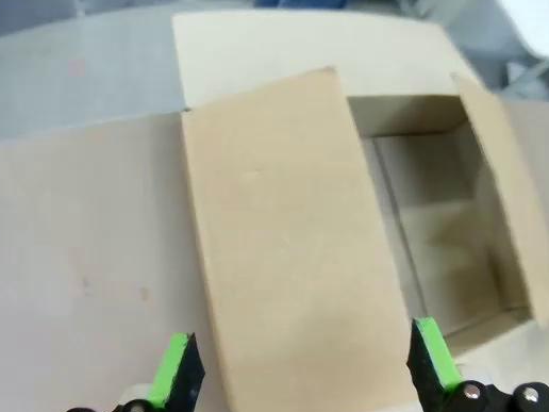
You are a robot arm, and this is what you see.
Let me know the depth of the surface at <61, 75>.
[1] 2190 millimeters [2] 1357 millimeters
[2] 1357 millimeters
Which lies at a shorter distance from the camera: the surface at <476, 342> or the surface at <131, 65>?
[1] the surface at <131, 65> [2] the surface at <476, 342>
[2] the surface at <476, 342>
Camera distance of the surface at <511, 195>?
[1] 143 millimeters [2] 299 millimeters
[2] 299 millimeters
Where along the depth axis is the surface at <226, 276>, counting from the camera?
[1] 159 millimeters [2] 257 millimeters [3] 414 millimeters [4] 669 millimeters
[2] 257 millimeters
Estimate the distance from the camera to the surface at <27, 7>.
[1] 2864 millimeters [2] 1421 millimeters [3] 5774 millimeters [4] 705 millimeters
[2] 1421 millimeters
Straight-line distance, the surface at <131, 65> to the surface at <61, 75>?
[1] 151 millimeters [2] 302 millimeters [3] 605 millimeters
[2] 302 millimeters
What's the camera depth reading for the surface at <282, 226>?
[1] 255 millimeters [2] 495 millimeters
[1] 255 millimeters
